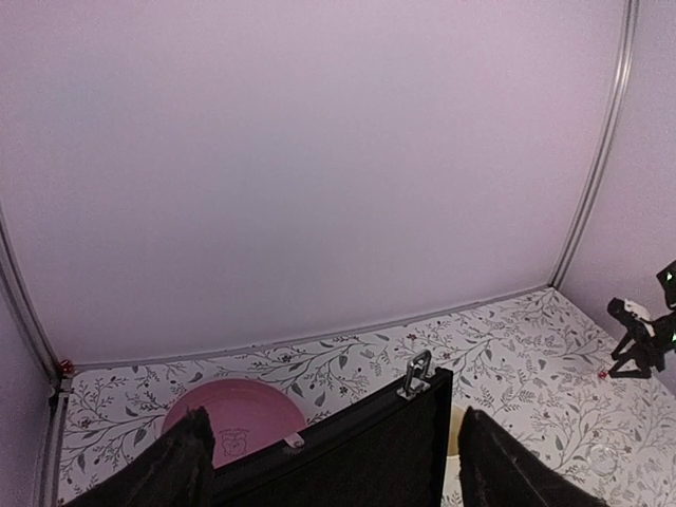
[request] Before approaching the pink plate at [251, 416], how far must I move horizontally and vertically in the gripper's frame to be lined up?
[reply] Left by 11.8 centimeters, down by 32.6 centimeters.
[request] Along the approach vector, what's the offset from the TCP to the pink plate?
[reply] About 25.3 centimeters.
